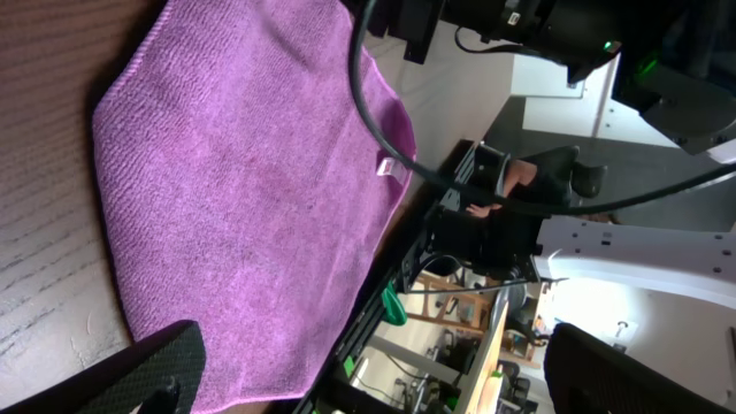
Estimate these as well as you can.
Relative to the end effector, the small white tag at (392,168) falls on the right.
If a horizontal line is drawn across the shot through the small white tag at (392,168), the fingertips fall below it.
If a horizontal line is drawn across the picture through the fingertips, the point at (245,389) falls below it.
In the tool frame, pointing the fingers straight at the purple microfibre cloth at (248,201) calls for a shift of 8.1 centimetres to the left and 3.4 centimetres down.
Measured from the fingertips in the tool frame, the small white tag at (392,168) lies 2.4 centimetres to the right, 7.0 centimetres down and 31.7 centimetres forward.
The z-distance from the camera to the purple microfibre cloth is 24.9 centimetres.
